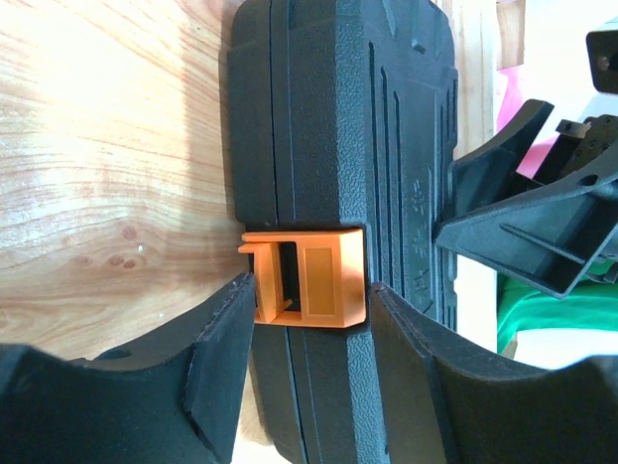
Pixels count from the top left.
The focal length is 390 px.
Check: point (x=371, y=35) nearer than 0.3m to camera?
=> yep
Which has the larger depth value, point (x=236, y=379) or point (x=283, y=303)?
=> point (x=283, y=303)
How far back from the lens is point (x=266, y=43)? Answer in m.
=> 0.152m
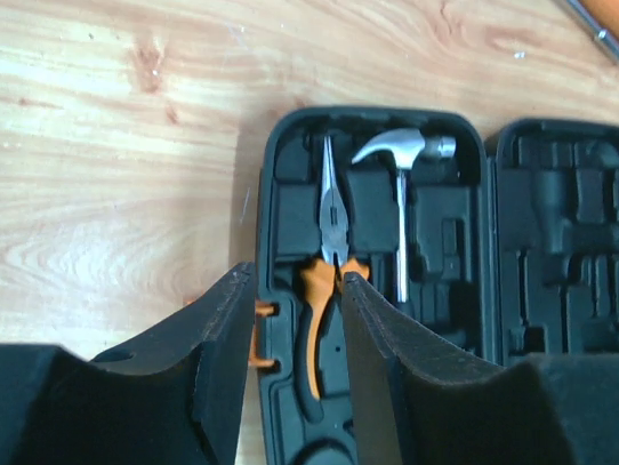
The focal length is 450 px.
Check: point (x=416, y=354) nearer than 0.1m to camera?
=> yep
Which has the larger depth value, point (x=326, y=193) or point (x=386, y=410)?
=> point (x=326, y=193)
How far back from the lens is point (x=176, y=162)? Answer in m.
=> 0.254m
